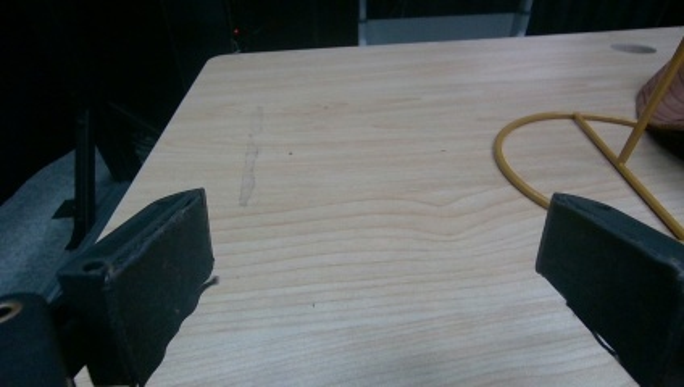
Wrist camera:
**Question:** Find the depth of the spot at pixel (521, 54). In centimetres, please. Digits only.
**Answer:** 44.7

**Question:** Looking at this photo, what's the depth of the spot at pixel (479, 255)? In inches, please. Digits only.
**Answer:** 7.1

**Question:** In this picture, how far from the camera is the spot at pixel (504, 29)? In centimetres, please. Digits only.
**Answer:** 179.7

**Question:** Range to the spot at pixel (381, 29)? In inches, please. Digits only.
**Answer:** 66.1

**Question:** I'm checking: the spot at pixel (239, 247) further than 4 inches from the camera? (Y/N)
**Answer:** Y.

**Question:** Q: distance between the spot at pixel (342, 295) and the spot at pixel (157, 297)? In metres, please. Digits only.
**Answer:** 0.106

